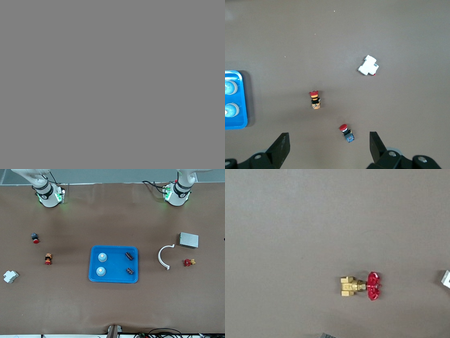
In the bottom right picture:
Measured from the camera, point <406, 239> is 23.1 inches away.
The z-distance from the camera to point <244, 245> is 24.7 inches.
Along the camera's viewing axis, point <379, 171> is 23.0 inches out.
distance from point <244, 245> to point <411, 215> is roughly 12.7 inches
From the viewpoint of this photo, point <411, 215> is 22.9 inches away.
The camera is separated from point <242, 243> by 24.7 inches.
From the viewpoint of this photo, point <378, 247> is 23.4 inches away.
